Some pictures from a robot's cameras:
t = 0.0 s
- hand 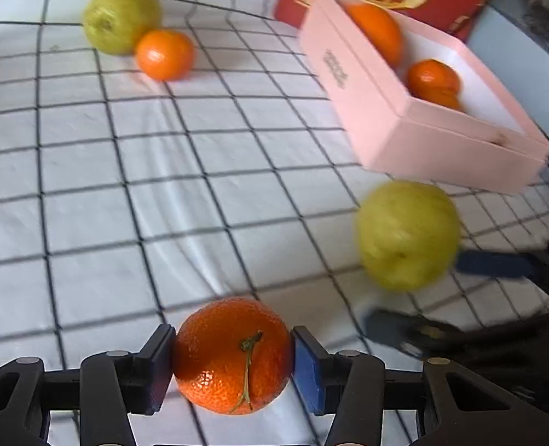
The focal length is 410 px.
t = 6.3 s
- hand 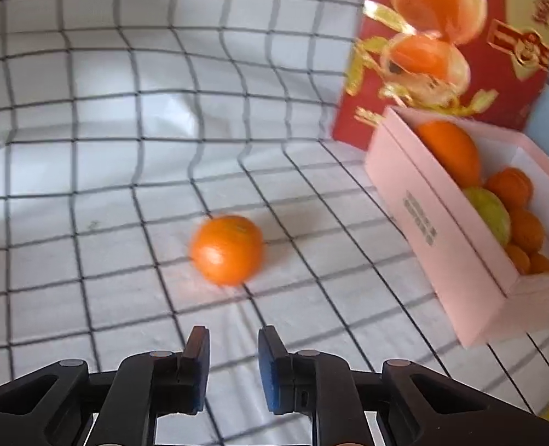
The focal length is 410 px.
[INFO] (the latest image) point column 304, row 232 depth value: 29 cm
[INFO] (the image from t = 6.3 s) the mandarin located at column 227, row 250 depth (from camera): 23 cm
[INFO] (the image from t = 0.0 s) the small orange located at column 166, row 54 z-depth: 26 cm
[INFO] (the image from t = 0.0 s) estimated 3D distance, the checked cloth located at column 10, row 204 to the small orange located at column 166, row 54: 15 cm
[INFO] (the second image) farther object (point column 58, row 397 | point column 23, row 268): point column 23, row 268
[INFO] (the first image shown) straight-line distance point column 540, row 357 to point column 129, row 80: 30 cm
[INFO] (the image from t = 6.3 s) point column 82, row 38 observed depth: 26 cm
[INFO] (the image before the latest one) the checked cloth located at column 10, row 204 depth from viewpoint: 18 cm
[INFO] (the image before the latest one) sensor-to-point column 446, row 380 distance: 8 cm
